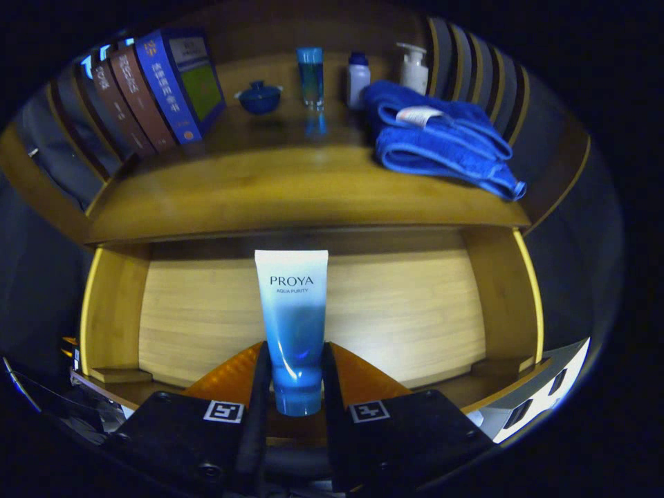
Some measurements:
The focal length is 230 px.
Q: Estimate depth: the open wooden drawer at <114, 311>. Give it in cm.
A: approx. 17.2 centimetres
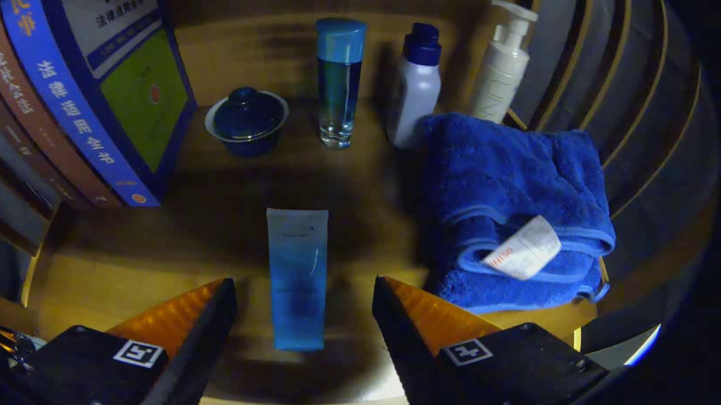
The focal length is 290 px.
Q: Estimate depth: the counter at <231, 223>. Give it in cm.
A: approx. 21.7 centimetres
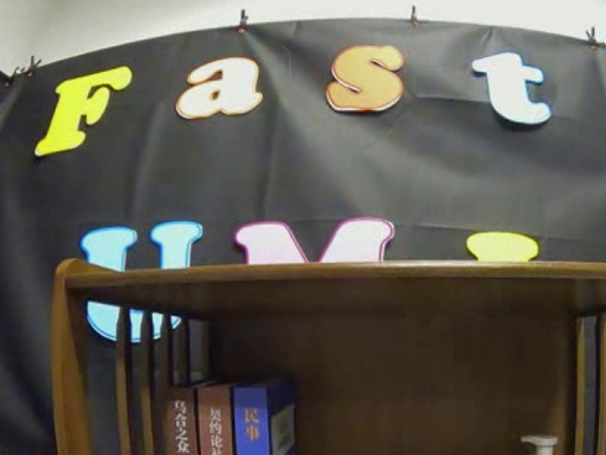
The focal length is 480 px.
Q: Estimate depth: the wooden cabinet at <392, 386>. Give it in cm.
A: approx. 63.5 centimetres
